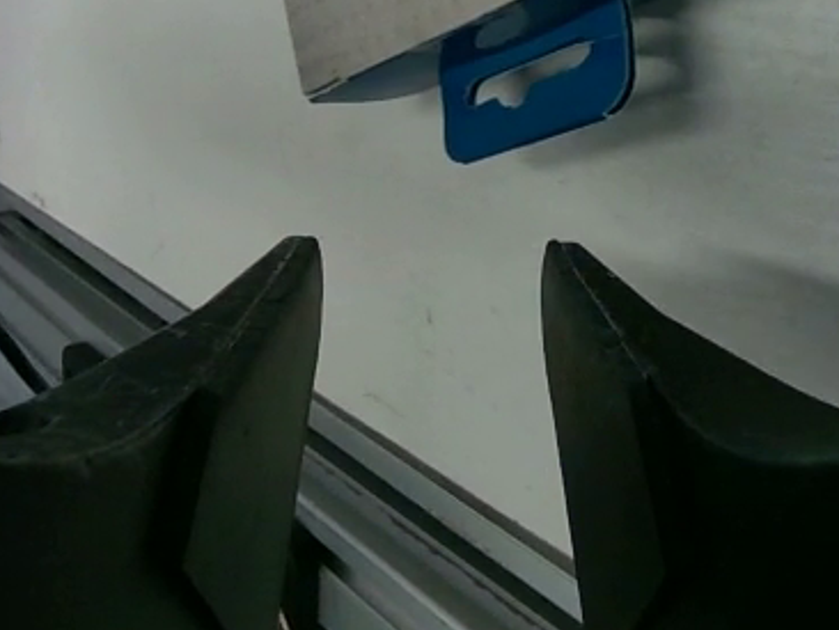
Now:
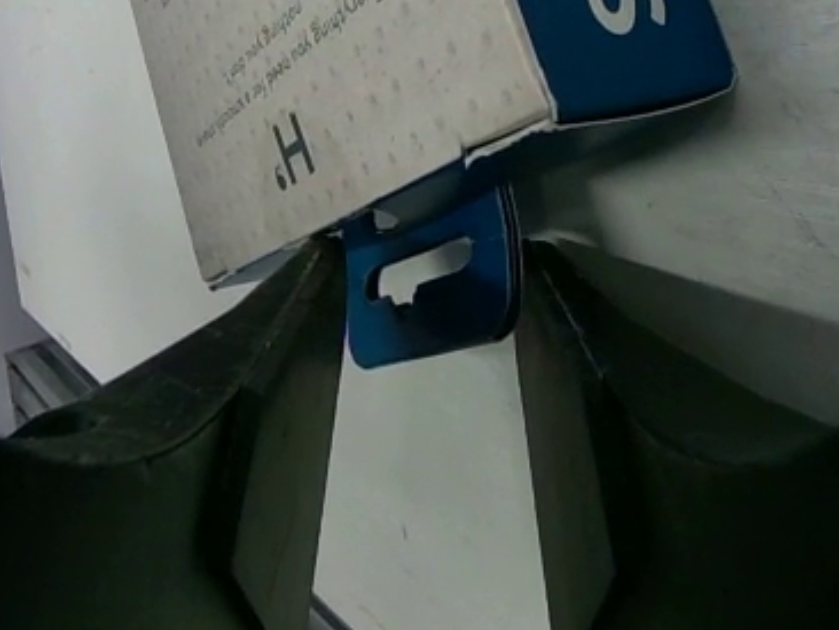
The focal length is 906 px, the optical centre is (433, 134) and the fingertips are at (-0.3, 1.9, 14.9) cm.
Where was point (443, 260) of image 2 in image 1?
[557, 61]
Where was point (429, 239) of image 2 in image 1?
[543, 47]
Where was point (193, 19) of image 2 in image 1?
out of view
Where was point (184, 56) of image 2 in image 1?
out of view
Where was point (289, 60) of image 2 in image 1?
out of view
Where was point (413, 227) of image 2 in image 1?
[527, 38]
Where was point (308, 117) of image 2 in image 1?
out of view
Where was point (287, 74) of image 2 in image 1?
out of view
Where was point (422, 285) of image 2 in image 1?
[535, 84]
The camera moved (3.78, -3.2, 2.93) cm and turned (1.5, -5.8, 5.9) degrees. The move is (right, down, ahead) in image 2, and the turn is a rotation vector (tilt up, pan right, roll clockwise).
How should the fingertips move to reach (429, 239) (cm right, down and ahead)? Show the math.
Same point in image 1: (543, 47)
Lens distortion: small
Without the rotation = (543, 47) rotated by (-1.5, 5.8, -5.9) degrees = (628, 54)
Disparity in x = 628 - 429 = 199 px
Pixels from centre = 628 - 433 = 195 px
Depth = (focal length * move right - pixels from centre * move ahead) / disparity = (906 * 3.78 - 195 * 2.93) / 199 = (3424.68 - 571.35) / 199 = 2853.33 / 199 = 14.3 cm
Right of the camera = (x - centre x) * depth / focal length = (429 - 433) * 14.3 / 906 = -0.1 cm
Down from the camera = (y - centre y) * depth / focal length = (239 - 134) * 14.3 / 906 = 1.7 cm
From the fingertips = (right, down, depth) - fingertips = (-0.1, 1.7, 14.3) - (-0.3, 1.9, 14.9) = (0.2, -0.2, -0.6) cm
Between the fingers? yes
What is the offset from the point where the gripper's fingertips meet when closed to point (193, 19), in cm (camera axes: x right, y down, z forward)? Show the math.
Same point in image 1: out of view, so can't triangulate
Depth ≈ 16.3 cm
Right of the camera = (x - centre x) * depth / focal length = (193 - 433) * 16.3 / 906 = -4.3 cm
Down from the camera = (y - centre y) * depth / focal length = (19 - 134) * 16.3 / 906 = -2.1 cm
From the fingertips = (right, down, depth) - fingertips = (-4.3, -2.1, 16.3) - (-0.3, 1.9, 14.9) = (-4.0, -4.0, 1.4) cm
Between the fingers? no
